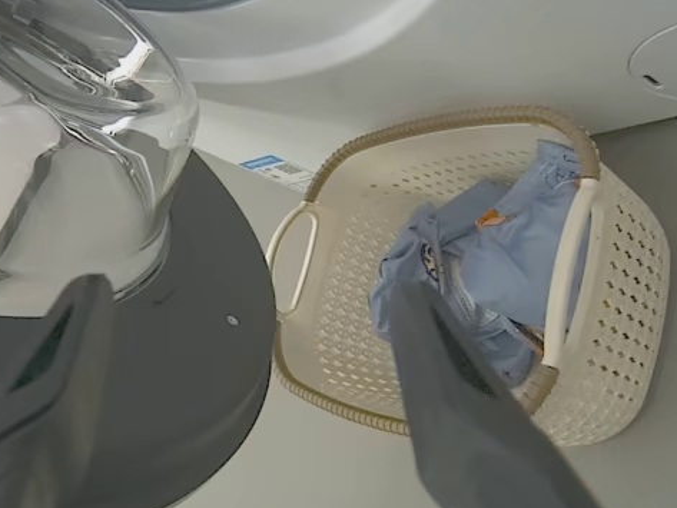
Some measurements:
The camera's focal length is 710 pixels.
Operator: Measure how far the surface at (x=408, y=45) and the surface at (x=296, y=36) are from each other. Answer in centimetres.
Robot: About 8.6 centimetres, straight-line.
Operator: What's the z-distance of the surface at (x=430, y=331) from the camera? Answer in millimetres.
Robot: 97 millimetres or so.
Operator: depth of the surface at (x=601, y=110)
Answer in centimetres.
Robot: Roughly 51.5 centimetres.
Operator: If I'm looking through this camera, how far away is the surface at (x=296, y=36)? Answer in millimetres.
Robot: It's roughly 506 millimetres from the lens.
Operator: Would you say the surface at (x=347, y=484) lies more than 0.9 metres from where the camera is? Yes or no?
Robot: No.
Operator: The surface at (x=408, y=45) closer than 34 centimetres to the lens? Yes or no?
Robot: No.
